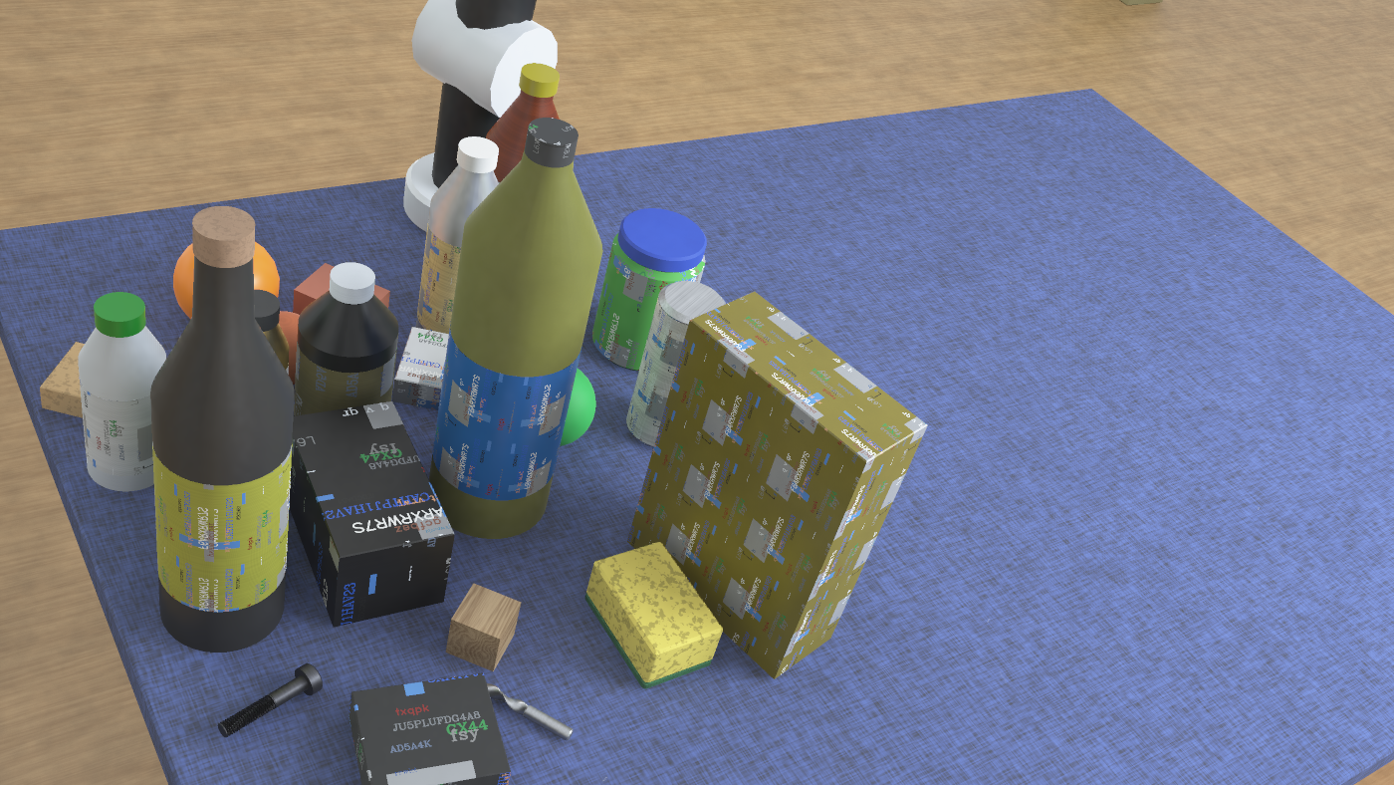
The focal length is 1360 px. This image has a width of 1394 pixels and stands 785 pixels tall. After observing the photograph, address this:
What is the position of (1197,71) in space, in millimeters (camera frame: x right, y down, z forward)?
(1294, -831, 3517)

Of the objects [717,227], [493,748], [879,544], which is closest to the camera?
[493,748]

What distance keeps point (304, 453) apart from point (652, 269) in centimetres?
31.9

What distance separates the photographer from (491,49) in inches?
43.69

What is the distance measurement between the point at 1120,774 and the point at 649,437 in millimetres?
423

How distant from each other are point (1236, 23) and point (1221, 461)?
302.0 centimetres

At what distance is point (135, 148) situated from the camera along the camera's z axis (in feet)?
7.33

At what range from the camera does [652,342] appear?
1.03 meters

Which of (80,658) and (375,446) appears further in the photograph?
(80,658)

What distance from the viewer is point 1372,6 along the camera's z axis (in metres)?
4.24

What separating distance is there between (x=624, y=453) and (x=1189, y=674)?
46.2 centimetres

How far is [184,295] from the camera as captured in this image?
102.9 cm

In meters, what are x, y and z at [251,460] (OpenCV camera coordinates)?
(-0.247, 0.038, 0.753)

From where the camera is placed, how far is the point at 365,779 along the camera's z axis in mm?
788

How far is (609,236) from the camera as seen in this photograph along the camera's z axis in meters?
1.29

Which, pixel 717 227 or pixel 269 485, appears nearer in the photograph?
pixel 269 485

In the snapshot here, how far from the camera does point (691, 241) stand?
43.14 inches
